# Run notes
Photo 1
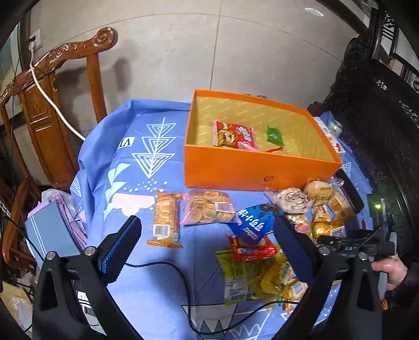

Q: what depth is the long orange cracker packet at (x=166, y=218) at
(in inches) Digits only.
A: 10.2
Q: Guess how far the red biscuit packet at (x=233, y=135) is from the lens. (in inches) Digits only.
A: 15.7
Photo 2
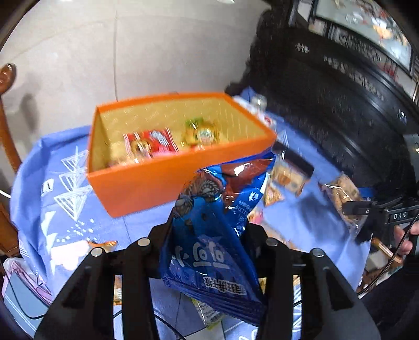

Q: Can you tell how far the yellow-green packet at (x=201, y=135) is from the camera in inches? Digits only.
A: 15.0
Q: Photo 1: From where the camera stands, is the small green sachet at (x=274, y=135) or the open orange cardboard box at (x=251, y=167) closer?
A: open orange cardboard box
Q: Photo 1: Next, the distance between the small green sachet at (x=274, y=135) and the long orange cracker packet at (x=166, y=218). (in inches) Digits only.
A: 14.2
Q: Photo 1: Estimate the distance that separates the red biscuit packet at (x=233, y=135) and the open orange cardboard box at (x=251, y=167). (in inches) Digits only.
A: 6.1
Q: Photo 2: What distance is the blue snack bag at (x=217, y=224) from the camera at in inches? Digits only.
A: 2.9
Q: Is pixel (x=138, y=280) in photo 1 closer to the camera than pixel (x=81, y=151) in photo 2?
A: Yes
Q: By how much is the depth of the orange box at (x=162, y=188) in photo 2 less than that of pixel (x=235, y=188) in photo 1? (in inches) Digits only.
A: 3.3
